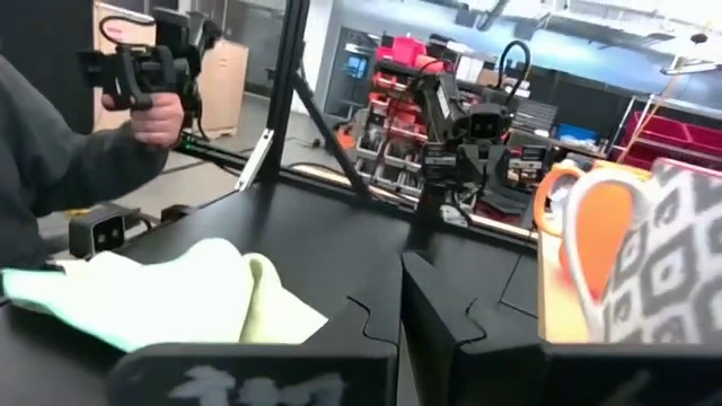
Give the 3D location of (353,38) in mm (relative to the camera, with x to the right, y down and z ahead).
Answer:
(-103, -1996, 4357)

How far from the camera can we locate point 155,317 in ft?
0.968

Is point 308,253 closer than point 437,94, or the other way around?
point 308,253

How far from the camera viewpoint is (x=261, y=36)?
12.804ft

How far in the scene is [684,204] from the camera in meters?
0.133

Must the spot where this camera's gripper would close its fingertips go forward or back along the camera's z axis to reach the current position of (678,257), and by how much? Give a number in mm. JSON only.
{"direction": "forward", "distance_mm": 22}

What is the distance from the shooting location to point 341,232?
0.610m

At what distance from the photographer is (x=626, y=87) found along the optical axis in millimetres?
3603

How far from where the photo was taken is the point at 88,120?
2.278 metres

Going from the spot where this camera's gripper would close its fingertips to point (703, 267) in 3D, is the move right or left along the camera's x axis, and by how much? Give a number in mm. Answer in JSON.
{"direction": "right", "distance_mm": 105}

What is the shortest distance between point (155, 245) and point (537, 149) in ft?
1.792

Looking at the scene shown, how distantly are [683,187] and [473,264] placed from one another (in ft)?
1.642

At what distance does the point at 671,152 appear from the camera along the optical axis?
3.300 m

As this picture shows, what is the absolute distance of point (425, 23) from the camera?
4.127 m

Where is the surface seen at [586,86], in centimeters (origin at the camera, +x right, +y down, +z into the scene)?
(215.4, -115.1, 348.9)

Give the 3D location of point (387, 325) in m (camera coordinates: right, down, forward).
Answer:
(0.004, 0.021, 0.064)

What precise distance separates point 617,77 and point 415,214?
400.8cm

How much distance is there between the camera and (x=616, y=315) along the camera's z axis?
5.97 inches

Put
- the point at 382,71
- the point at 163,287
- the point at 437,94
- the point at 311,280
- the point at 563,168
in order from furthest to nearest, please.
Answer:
the point at 382,71, the point at 437,94, the point at 311,280, the point at 163,287, the point at 563,168

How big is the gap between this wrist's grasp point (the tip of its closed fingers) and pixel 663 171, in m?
0.121

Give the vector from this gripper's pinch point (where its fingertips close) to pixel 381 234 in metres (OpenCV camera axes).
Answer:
(0.024, 0.031, 0.538)

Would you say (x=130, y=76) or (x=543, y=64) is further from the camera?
(x=543, y=64)

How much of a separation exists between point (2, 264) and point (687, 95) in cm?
487.3

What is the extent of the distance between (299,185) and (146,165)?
0.956 feet

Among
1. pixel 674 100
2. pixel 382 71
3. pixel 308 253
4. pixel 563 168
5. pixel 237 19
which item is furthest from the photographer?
pixel 237 19

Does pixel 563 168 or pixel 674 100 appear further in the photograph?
pixel 674 100

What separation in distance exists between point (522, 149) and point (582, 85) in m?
3.653
